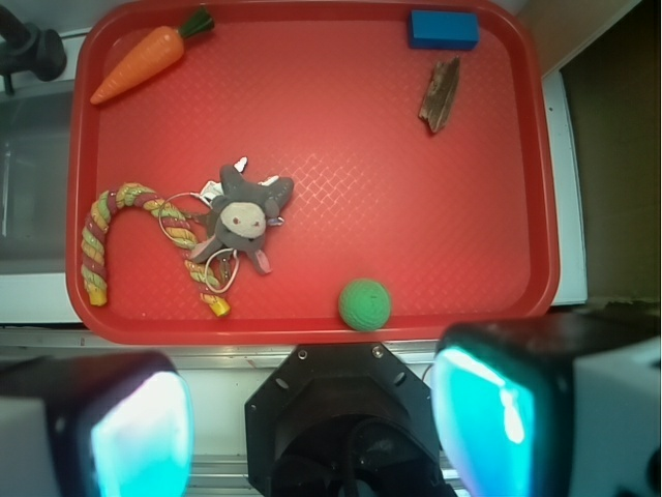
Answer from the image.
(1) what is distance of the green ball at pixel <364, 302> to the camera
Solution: About 10.1 inches.
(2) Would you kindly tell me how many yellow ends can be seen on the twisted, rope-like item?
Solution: Two yellow ends
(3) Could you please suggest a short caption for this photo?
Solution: Assorted objects on a red tray
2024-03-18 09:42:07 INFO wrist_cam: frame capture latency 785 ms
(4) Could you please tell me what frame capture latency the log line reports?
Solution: The reported frame capture latency is 785 ms.
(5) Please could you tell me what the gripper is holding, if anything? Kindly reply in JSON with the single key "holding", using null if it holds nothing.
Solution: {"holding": null}
